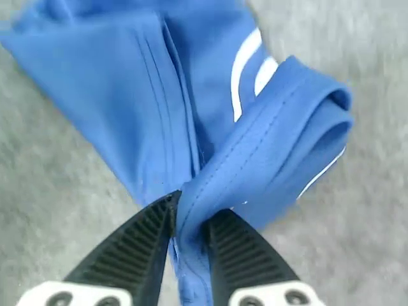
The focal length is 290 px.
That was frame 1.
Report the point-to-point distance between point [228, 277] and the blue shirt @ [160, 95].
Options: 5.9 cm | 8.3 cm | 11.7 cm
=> 11.7 cm
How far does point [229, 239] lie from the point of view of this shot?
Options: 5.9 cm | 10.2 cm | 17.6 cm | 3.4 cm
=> 10.2 cm
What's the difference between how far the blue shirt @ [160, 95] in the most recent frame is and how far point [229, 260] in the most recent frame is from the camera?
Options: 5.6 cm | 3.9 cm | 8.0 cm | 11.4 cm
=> 8.0 cm
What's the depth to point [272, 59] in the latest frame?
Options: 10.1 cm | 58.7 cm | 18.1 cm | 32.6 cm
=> 18.1 cm
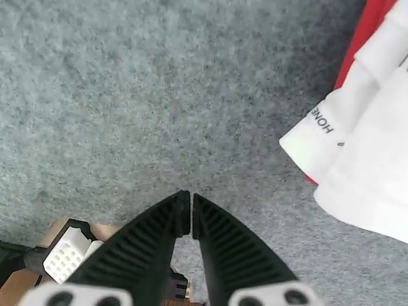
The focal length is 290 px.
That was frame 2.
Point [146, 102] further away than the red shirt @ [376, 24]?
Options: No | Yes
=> Yes
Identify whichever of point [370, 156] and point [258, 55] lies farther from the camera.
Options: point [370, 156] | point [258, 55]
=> point [258, 55]
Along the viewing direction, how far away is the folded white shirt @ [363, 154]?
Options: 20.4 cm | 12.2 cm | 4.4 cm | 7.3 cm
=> 12.2 cm
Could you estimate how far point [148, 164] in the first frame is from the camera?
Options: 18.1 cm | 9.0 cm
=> 18.1 cm
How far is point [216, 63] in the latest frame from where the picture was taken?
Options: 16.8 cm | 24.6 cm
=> 16.8 cm
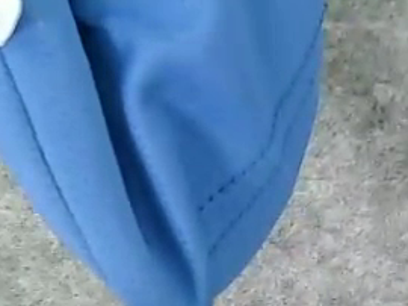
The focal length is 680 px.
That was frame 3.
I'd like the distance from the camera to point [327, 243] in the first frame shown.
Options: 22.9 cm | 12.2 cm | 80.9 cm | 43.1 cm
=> 22.9 cm
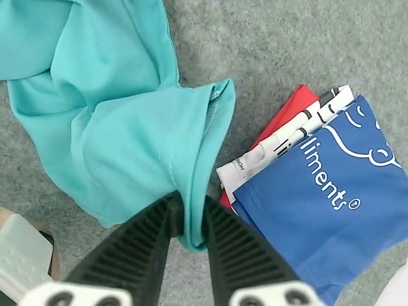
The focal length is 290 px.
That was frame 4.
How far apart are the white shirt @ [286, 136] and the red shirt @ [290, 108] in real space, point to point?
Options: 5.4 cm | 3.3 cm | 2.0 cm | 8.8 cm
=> 3.3 cm
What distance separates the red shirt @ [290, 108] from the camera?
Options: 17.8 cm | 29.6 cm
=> 29.6 cm
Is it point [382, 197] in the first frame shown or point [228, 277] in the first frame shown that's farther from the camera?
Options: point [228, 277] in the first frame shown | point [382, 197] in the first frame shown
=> point [382, 197] in the first frame shown
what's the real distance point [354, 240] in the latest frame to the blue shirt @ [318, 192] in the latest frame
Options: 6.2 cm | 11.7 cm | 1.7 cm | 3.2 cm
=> 6.2 cm
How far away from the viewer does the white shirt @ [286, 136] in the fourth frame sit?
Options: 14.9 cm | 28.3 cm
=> 28.3 cm
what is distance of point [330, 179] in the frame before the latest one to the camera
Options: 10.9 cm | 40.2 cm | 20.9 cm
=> 20.9 cm
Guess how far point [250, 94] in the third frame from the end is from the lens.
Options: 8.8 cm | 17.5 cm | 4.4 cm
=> 17.5 cm
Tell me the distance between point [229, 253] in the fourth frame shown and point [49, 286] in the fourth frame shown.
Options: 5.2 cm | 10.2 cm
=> 5.2 cm
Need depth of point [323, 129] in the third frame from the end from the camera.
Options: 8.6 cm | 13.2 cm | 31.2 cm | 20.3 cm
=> 13.2 cm
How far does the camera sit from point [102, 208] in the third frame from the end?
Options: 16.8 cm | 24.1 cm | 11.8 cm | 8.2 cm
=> 24.1 cm
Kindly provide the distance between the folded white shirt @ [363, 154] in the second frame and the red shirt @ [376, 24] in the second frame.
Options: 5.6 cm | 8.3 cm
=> 5.6 cm
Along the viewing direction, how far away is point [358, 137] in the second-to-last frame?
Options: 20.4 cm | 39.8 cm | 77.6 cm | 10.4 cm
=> 20.4 cm
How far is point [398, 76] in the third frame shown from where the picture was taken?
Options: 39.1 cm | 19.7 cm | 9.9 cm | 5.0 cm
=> 19.7 cm
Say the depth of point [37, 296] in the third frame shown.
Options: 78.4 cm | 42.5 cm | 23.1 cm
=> 23.1 cm
